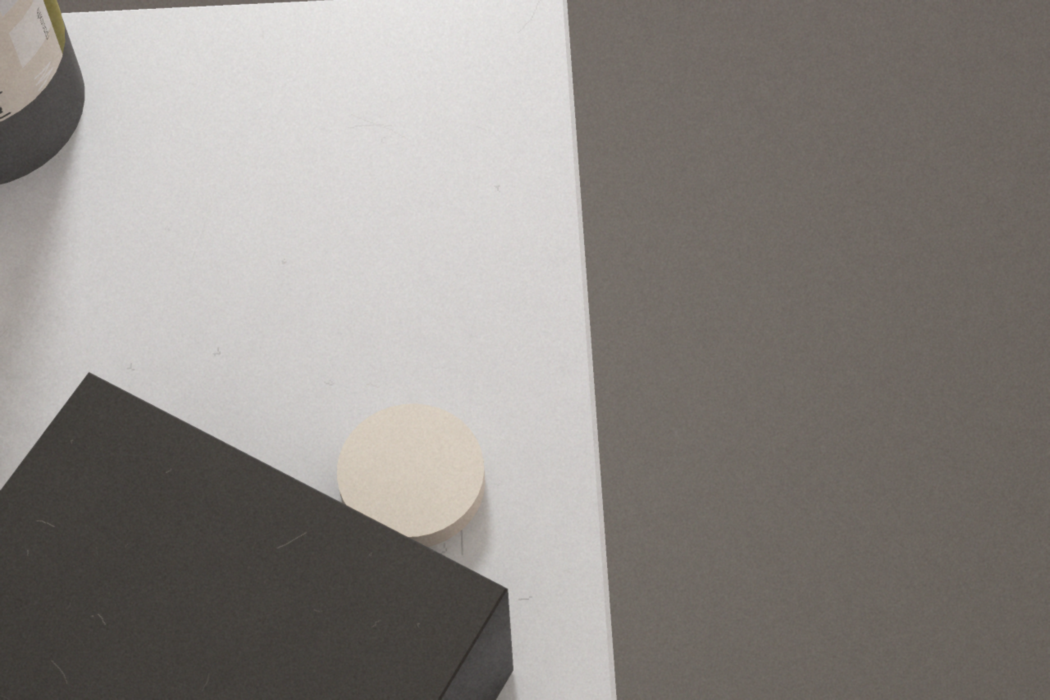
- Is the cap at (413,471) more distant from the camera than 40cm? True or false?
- True.
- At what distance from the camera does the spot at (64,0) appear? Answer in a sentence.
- Seen from the camera, the spot at (64,0) lies at a depth of 195cm.
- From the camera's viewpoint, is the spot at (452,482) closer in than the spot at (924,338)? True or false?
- True.
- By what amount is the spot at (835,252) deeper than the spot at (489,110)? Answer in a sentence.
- In this image, the spot at (835,252) is behind the spot at (489,110) by roughly 93cm.
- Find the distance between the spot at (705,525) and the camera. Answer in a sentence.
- In camera coordinates, the spot at (705,525) has a depth of 167cm.
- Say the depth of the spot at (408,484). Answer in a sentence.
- From where the picture was taken, the spot at (408,484) is about 77cm away.
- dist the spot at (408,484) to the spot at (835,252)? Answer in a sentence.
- The spot at (408,484) and the spot at (835,252) sit about 109cm from each other.
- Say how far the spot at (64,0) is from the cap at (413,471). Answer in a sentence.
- Between the spot at (64,0) and the cap at (413,471), the distance is 130cm.
